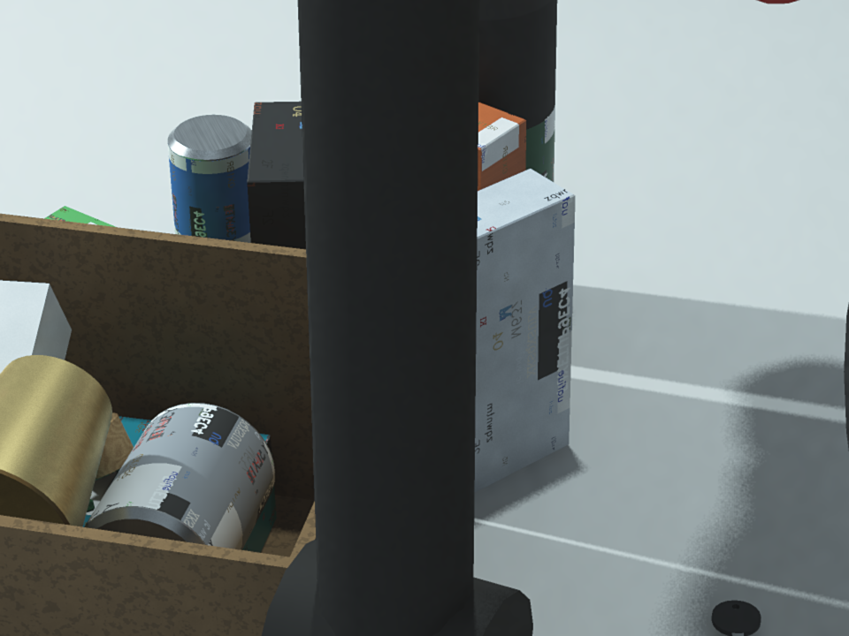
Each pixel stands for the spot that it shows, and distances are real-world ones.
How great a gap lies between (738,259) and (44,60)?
22.77 inches

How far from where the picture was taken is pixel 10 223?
134.8 cm

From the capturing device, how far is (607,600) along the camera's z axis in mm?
1337

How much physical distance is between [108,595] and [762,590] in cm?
39.3

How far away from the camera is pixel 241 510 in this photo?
1220 mm

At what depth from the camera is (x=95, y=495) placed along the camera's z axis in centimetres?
131.9

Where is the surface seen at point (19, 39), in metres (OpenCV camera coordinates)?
(-0.315, -0.217, 1.896)

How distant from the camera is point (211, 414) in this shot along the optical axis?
125.2 cm

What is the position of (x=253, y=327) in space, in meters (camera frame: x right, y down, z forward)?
(-0.095, 0.005, 1.349)

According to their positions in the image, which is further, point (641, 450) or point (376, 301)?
point (641, 450)

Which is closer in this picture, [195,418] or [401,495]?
[401,495]

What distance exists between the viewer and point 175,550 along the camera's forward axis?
111.0cm

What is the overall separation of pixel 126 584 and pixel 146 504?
5.8cm

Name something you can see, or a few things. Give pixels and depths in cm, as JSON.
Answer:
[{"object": "cup", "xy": [49, 439], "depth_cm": 115.6}]

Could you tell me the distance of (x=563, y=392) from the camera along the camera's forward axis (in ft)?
4.684

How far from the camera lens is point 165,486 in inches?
46.89

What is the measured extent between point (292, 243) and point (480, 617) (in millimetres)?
436

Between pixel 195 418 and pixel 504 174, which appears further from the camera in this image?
pixel 504 174
